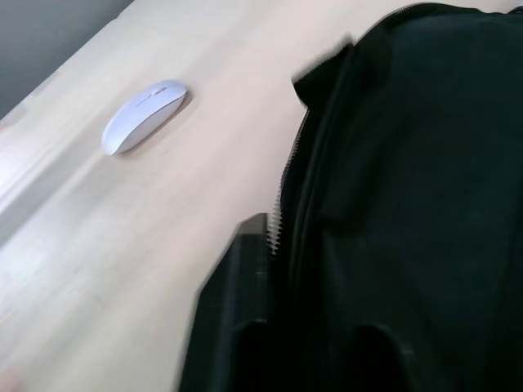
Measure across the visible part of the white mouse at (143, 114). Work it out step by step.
Physical size: about 10.5 cm
Edge pixels: (103, 148), (180, 83)
Apparent size = sqrt((180 - 103)^2 + (148 - 83)^2) = 101 px
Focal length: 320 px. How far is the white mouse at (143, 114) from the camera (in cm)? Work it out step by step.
Depth = focal length * physical size / apparent size = 320 * 10.5 / 101 = 33.3 cm
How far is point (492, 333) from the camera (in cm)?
11.9
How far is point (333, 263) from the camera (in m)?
0.067
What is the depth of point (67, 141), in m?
0.380
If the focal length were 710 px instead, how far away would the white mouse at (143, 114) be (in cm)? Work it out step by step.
Depth = focal length * physical size / apparent size = 710 * 10.5 / 101 = 73.8 cm
